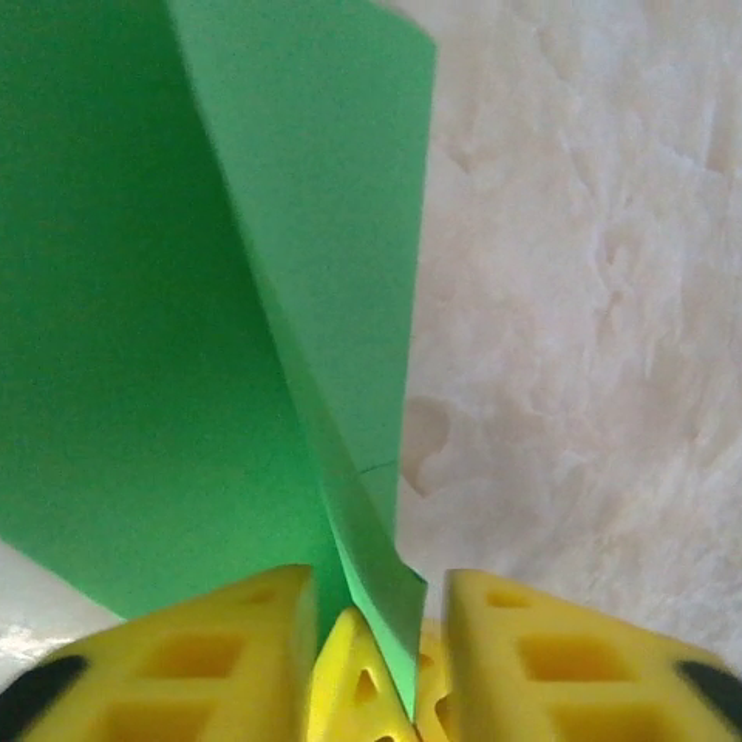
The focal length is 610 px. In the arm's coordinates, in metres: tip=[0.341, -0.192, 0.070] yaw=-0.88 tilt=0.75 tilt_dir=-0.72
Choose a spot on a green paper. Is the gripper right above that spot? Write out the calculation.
Green paper: at (184, 424)
Where the gripper would land: (208, 471)
Error right in the image ~ -0.005 m
Error up in the image ~ 0.012 m
Image right, in the arm's axes = (cos(yaw), sin(yaw)) = (cos(-0.88), sin(-0.88)) = (0.637, -0.771)
Image up, in the arm's axes = (-sin(yaw), cos(yaw)) = (0.771, 0.637)
Move = error right * image right + error up * image up = -0.005 * (0.637, -0.771) + 0.012 * (0.771, 0.637) = (0.006, 0.011) m
Goal = tip + move = (0.341, -0.192) + (0.006, 0.011) = (0.347, -0.181) m
Length of the move = sqrt(0.006**2 + 0.011**2) = 0.013 m
Lined up (within 0.02 m)? 0.013 < 0.02, so yes
